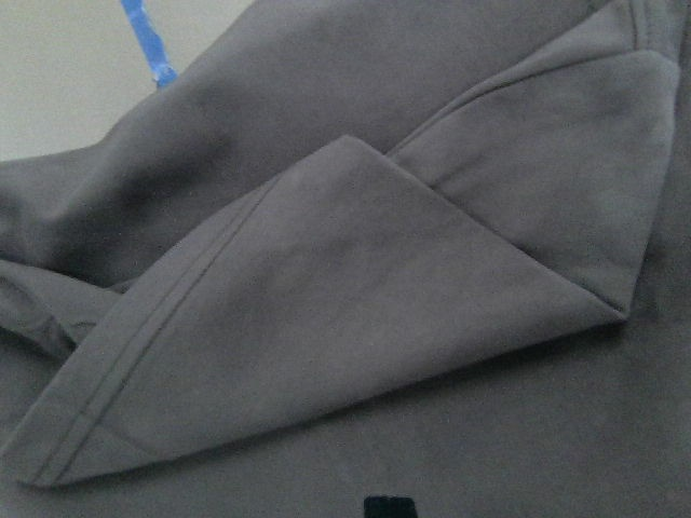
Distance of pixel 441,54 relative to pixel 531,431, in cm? 13.1 centimeters
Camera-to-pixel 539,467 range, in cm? 15.9 centimeters
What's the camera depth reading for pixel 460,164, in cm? 16.7 centimeters
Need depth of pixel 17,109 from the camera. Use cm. 23.6 centimeters
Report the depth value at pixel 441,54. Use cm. 17.6 centimeters
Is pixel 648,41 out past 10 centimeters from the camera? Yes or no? yes
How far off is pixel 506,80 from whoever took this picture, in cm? 16.2 centimeters
